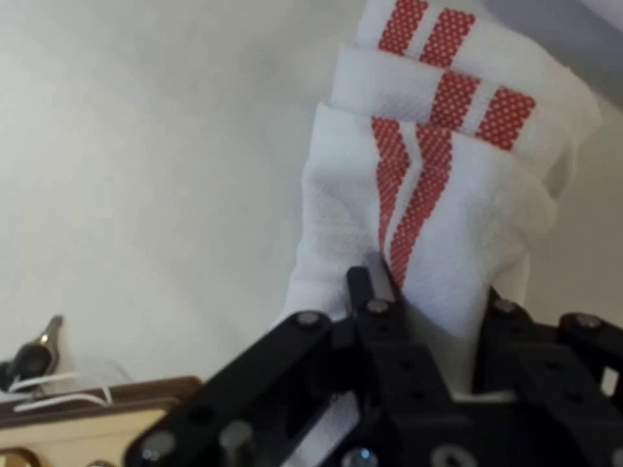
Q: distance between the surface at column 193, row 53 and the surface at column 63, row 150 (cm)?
6.8 cm
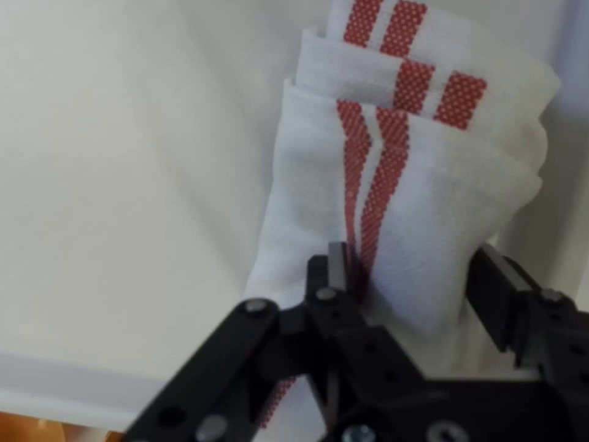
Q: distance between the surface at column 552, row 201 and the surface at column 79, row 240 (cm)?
21.6 cm
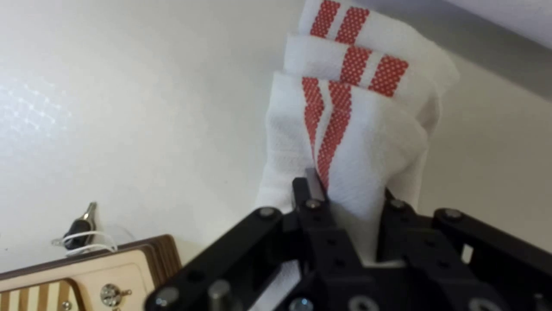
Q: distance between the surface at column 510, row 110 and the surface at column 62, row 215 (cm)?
30.4 cm
